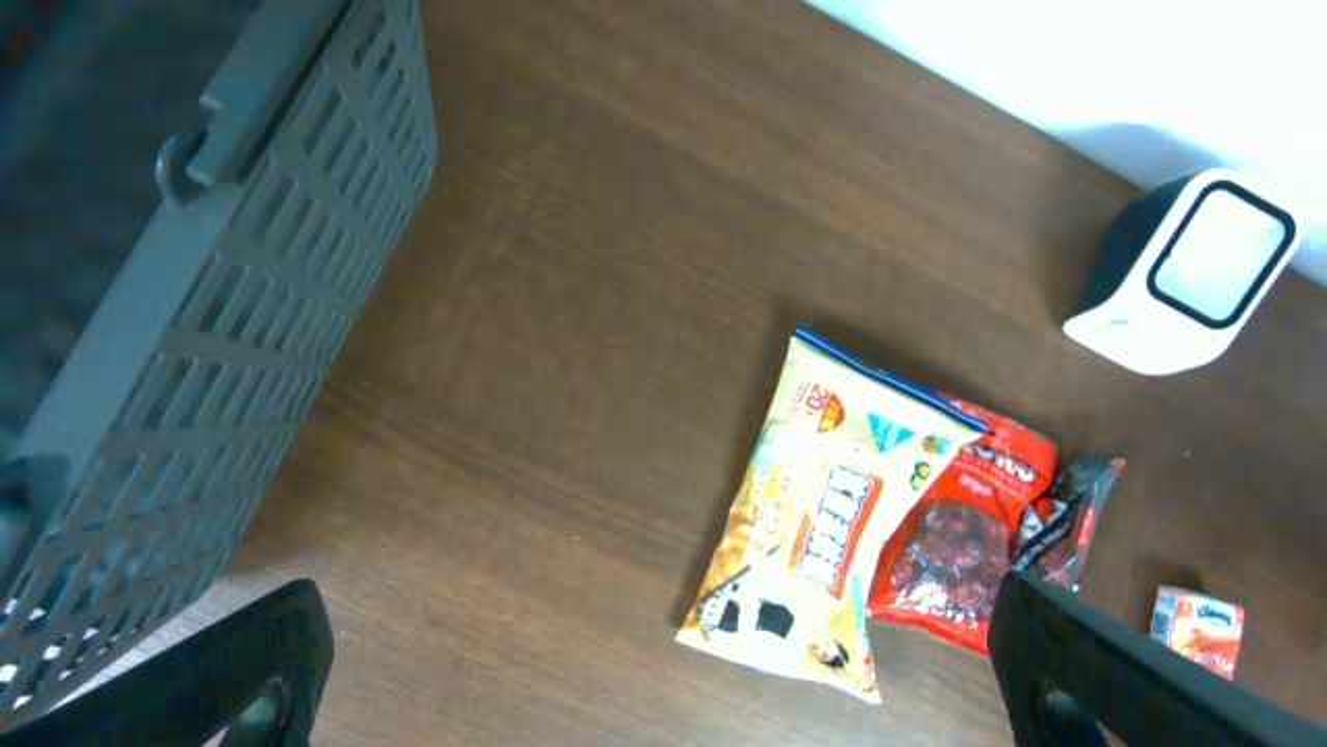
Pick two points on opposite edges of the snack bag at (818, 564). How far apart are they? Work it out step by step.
True size ≈ 20.4 cm
Opposite edges: (776, 673), (891, 377)
Size in pixels = √((891 - 776)² + (673 - 377)²) = 318 px
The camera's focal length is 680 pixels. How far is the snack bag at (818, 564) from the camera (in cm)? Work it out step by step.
Depth = focal length × true size / size in pixels = 680 × 20.4 / 318 = 43.6 cm
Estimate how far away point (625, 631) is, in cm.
44.7
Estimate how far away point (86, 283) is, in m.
0.418
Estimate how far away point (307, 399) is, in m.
0.413
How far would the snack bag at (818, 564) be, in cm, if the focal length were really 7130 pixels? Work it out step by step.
Depth = focal length × true size / size in pixels = 7130 × 20.4 / 318 = 457.4 cm
